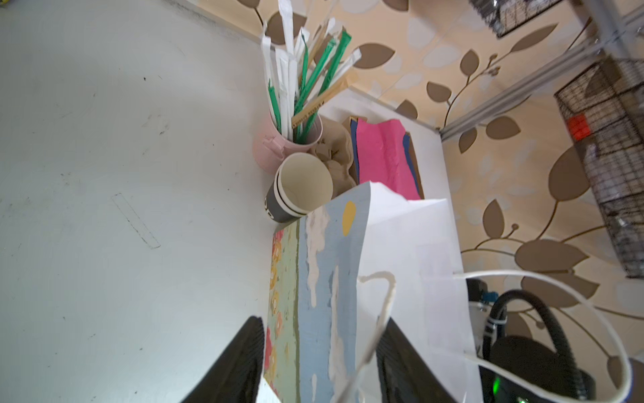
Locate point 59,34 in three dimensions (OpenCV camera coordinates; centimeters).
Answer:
(-38.9, -23.2, 33.3)

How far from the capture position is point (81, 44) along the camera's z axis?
0.343m

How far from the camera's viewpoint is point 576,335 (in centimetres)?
50.2

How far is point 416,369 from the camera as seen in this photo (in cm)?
6.5

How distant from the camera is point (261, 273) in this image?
0.381 meters

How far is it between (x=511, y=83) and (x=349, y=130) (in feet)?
1.777

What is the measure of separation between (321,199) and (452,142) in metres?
0.728

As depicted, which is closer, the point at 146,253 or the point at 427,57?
the point at 146,253

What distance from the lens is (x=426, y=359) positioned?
0.236 m

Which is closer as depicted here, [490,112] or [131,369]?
[131,369]

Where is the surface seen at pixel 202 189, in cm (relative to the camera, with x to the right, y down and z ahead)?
(-19.6, -1.7, 37.1)

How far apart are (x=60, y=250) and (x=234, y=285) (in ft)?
0.696

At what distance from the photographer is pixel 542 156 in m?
0.601

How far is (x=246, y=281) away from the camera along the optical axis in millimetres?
366

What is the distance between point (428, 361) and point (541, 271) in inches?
21.98

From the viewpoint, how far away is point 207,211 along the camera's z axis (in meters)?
0.366

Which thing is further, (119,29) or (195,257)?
(119,29)

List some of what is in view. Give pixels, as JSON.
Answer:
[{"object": "handle cord", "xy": [390, 298]}]
